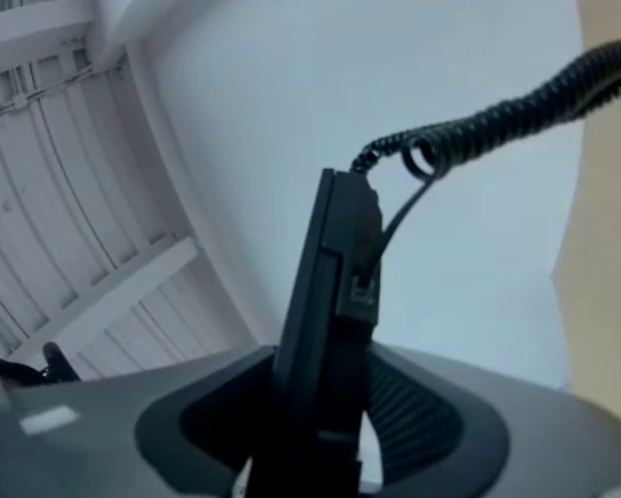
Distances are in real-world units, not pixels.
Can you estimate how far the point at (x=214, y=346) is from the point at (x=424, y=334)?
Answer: distance from the point at (x=424, y=334) to the point at (x=214, y=346) is roughly 1.75 m
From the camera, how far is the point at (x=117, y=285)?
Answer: The camera sees the point at (x=117, y=285) at a depth of 1.19 m.
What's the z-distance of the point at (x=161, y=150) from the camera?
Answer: Measured from the camera, the point at (x=161, y=150) is 1.15 m away.
